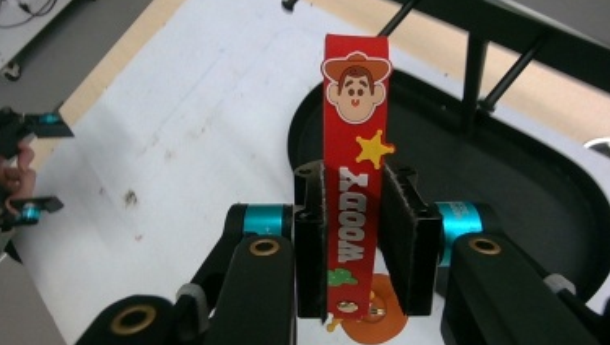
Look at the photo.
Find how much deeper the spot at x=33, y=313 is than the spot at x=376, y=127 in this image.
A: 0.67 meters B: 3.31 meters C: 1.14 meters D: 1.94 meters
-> C
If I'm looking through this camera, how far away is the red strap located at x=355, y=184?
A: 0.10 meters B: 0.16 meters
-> A
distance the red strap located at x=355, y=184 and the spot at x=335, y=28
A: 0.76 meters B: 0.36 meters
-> B
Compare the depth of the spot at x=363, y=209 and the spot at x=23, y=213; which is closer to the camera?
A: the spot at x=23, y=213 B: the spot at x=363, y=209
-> B
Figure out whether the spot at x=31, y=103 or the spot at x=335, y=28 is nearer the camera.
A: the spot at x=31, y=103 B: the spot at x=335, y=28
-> B
